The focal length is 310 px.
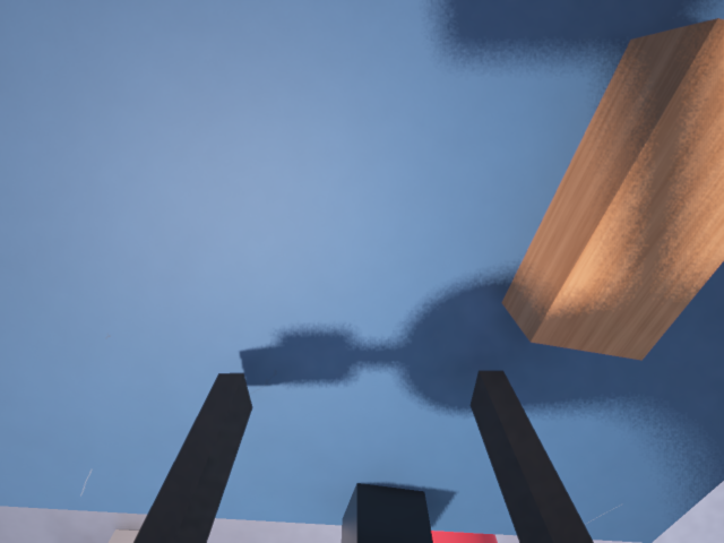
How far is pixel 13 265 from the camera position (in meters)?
0.116

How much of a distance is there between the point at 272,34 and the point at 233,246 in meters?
0.066

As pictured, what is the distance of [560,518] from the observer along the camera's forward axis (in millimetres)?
83

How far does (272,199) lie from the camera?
10.6 cm

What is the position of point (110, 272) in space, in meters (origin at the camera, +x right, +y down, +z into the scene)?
(-0.094, 0.000, 0.118)

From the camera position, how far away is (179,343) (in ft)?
0.440

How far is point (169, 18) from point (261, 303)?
9.1 centimetres

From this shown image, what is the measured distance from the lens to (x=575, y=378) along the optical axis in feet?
0.480

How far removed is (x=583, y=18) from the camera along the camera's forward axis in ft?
0.276

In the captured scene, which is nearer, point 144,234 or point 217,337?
point 144,234

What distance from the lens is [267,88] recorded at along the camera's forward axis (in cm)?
9.1

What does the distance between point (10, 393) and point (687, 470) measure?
358mm

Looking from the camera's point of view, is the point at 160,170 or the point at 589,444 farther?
the point at 589,444

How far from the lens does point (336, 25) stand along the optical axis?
3.32 inches

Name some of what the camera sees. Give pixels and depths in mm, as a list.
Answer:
- block [634, 204]: 84 mm

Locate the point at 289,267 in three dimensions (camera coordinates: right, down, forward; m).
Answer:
(-0.027, -0.001, 0.118)

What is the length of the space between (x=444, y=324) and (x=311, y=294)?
56mm

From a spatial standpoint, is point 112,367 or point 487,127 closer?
point 487,127
